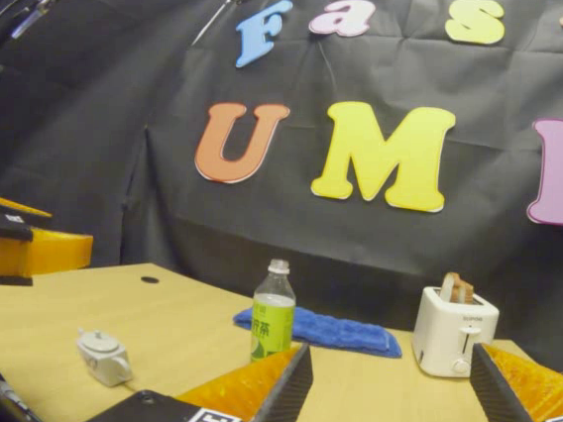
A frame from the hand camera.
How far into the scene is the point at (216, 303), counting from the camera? Approximately 79 cm.
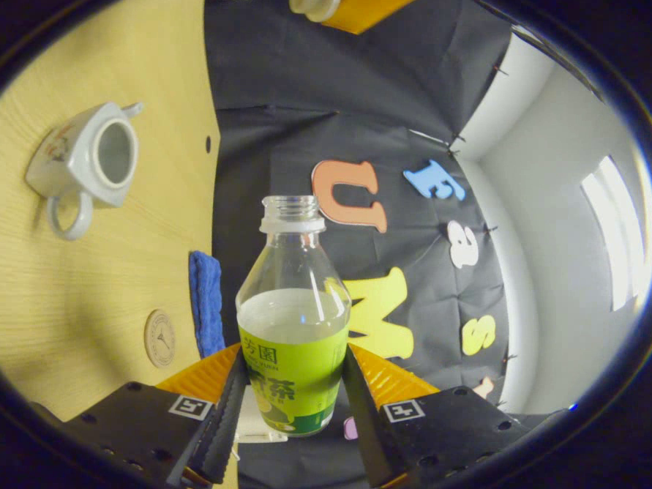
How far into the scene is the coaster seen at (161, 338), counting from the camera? Approximately 24 cm.
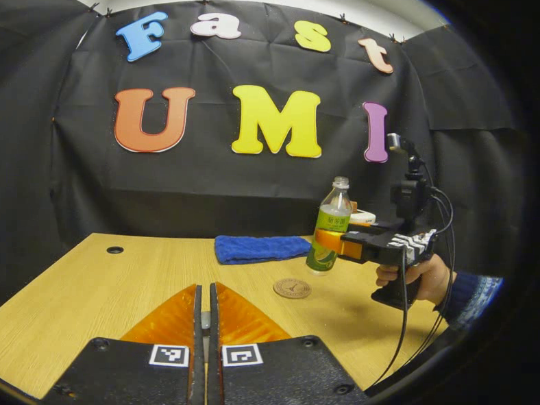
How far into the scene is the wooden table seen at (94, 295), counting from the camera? Approximately 29 cm.
